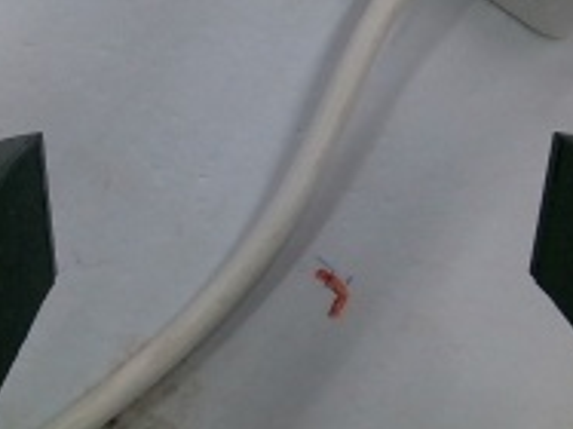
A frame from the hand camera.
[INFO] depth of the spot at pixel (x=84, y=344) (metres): 0.148
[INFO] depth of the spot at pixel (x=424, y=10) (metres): 0.165
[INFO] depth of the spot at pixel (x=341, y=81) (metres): 0.152
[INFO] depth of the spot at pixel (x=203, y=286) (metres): 0.153
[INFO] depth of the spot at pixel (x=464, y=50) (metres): 0.166
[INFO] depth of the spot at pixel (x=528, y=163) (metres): 0.166
